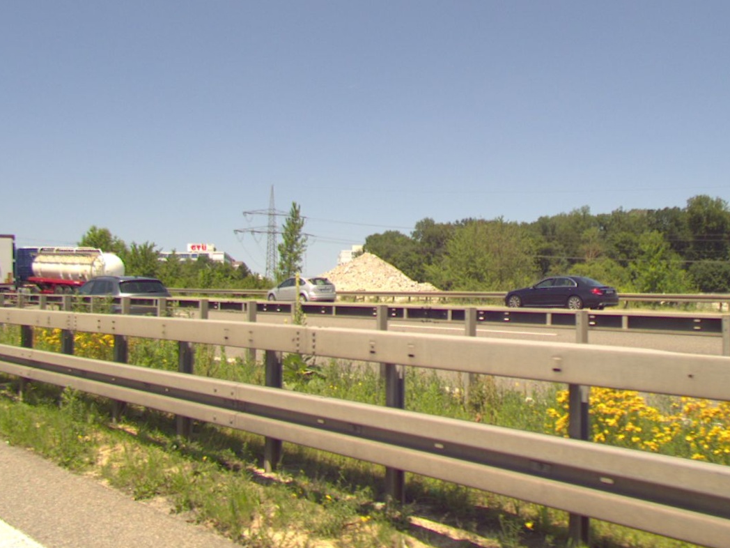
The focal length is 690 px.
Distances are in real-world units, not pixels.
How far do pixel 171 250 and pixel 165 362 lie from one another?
6675cm

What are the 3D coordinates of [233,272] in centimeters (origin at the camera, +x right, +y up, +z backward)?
(-1157, 19, -6385)

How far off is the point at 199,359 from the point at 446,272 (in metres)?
59.5

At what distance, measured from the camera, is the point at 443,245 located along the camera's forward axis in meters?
68.7

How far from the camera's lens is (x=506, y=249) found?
224 feet

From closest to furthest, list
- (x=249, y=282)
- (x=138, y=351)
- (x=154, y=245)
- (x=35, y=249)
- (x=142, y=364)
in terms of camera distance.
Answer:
(x=138, y=351)
(x=142, y=364)
(x=35, y=249)
(x=249, y=282)
(x=154, y=245)

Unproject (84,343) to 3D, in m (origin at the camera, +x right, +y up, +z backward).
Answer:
(-4.41, -1.07, -11.67)

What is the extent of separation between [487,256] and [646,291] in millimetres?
41920

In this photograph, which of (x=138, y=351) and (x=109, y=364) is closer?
(x=138, y=351)

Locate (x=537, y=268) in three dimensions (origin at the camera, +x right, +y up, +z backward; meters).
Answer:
(18.08, 0.53, -71.03)

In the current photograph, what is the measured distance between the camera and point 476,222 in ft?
230

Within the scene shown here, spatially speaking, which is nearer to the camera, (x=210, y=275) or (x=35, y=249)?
(x=35, y=249)

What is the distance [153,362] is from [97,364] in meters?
1.78

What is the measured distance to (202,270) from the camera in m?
68.0

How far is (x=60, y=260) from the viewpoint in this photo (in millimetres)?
43172

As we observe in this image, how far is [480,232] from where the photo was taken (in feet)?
223

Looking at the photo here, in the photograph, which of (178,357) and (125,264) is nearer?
(178,357)

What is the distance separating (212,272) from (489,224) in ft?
90.6

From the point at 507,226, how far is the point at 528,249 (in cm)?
334

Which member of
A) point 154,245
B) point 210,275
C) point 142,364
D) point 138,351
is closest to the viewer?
point 138,351

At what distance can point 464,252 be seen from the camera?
69470 mm

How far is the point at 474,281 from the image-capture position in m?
64.3

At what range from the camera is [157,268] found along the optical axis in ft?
247
